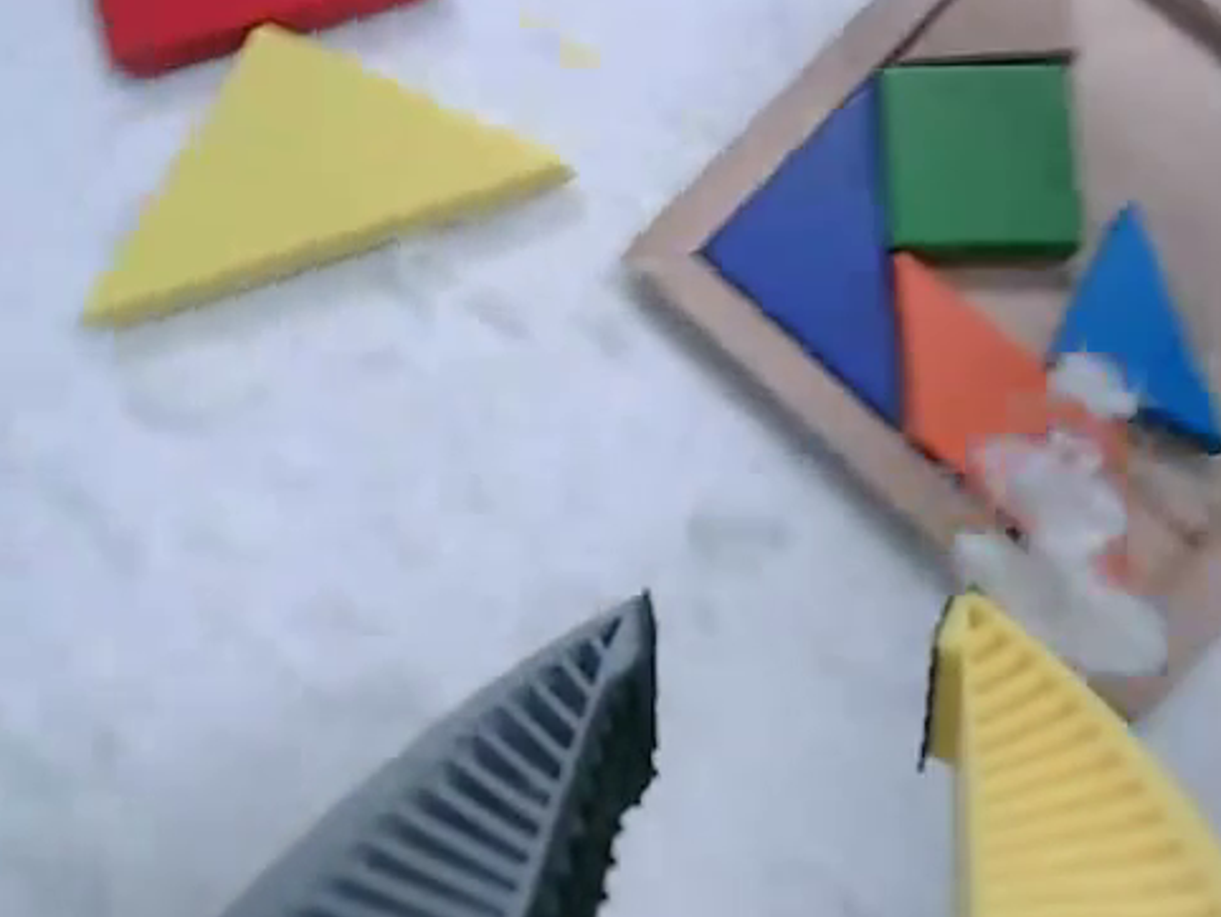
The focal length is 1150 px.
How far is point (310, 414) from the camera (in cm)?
19.3
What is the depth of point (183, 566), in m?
0.193
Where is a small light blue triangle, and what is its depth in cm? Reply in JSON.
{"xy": [1141, 320], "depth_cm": 18.9}
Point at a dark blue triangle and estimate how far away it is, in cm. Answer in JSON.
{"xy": [822, 257], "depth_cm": 19.0}
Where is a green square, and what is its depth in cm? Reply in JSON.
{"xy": [976, 158], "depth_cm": 18.9}
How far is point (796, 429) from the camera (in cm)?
19.2
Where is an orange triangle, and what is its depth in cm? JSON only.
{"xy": [963, 381], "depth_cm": 18.5}
